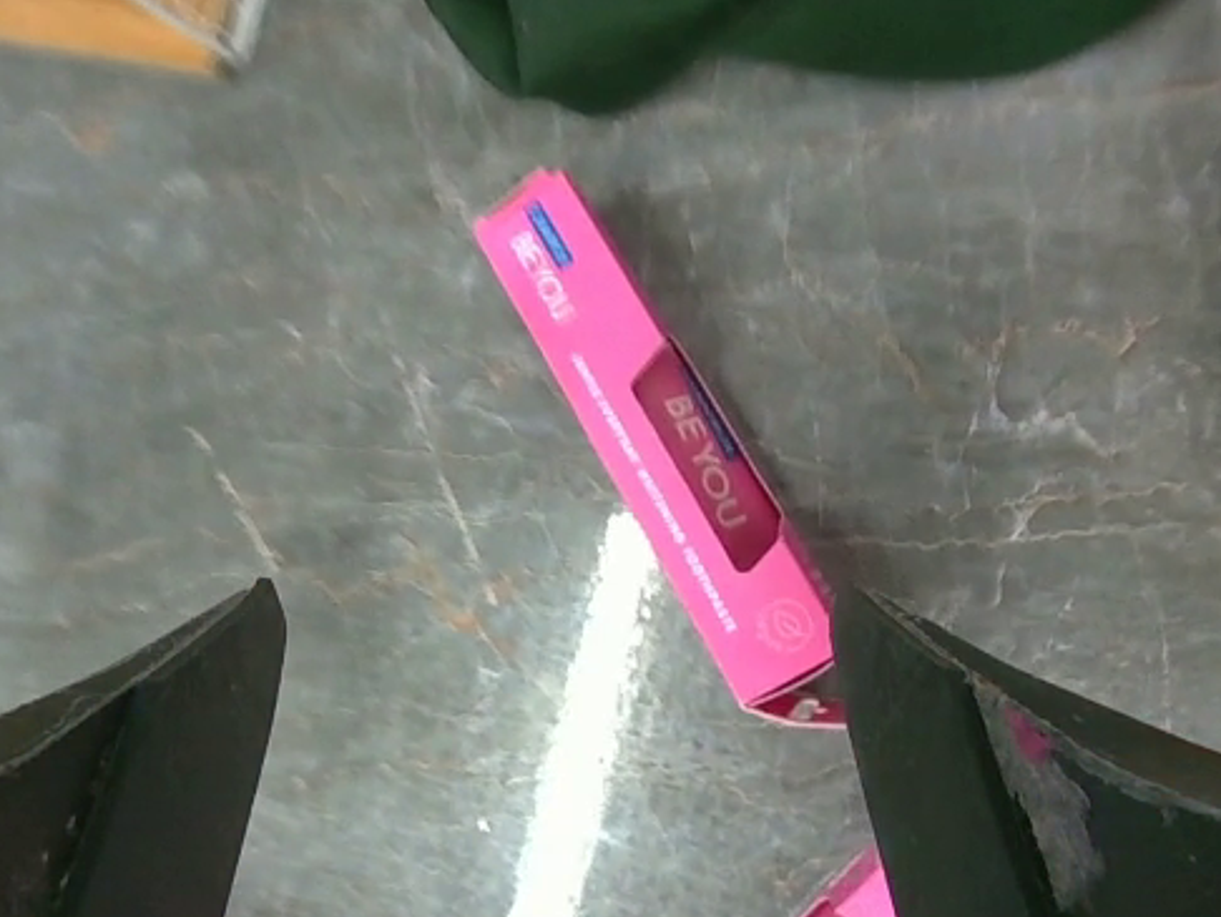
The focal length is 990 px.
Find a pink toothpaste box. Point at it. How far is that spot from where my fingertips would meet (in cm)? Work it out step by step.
Where the fingertips would meet: pixel (555, 612), depth ≈ 14.9 cm
Pink toothpaste box: pixel (682, 471), depth ≈ 27.0 cm
Ahead = object depth - fingertip depth = 27.0 - 14.9 = 12.1 cm
Right of the fingertips ≈ 3.3 cm
Down from the fingertips ≈ -2.2 cm
Straight-line distance = √(ahead² + right² + down²) = √(12.1² + 3.3² + (-2.2)²) = 12.7 cm
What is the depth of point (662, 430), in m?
0.275
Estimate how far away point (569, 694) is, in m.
0.317
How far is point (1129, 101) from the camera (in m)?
0.266
